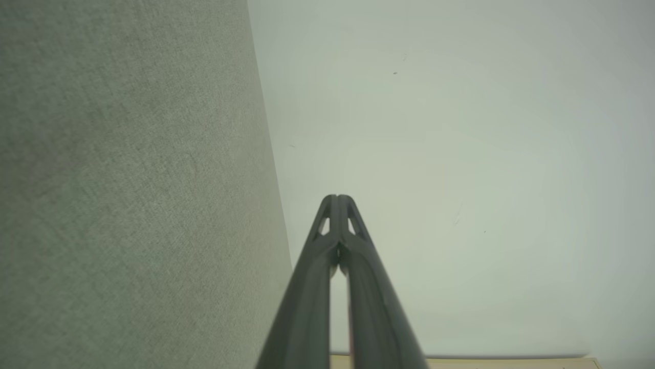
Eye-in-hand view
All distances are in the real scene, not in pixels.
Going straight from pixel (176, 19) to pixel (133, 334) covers 231 mm.
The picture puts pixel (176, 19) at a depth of 190 mm.
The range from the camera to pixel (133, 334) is 148 mm.
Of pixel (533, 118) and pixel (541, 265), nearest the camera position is pixel (533, 118).
